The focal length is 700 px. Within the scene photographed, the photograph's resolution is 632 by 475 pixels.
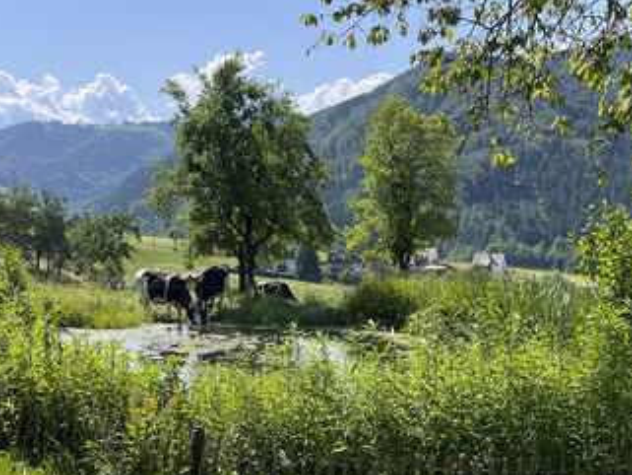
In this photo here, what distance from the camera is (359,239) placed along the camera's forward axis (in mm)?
39835

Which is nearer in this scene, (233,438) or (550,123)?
(233,438)

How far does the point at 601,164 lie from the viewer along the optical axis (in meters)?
7.36

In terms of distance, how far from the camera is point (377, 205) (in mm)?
36550

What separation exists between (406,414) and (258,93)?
21.4m

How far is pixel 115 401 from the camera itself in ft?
18.7

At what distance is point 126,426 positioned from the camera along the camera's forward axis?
5.48m

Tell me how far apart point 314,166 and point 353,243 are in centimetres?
1481

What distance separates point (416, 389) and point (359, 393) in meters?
0.45

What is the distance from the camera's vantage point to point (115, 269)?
71.6 m

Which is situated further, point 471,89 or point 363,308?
point 363,308

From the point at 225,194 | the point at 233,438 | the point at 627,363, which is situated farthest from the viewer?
the point at 225,194

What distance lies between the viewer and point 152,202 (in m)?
26.0

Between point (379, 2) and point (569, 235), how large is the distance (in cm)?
381

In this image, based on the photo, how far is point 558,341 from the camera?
774 cm

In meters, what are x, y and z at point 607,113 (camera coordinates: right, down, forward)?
(2.55, -1.11, 6.72)

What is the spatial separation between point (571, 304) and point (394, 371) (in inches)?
188

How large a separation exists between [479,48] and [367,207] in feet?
103

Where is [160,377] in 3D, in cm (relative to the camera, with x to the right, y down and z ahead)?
(-131, 118, 582)

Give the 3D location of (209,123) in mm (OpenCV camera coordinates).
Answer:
(-3782, -4048, 24664)

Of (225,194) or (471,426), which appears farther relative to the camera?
(225,194)

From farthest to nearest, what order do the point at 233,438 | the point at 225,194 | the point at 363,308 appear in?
the point at 225,194 → the point at 363,308 → the point at 233,438

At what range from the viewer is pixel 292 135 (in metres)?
25.6
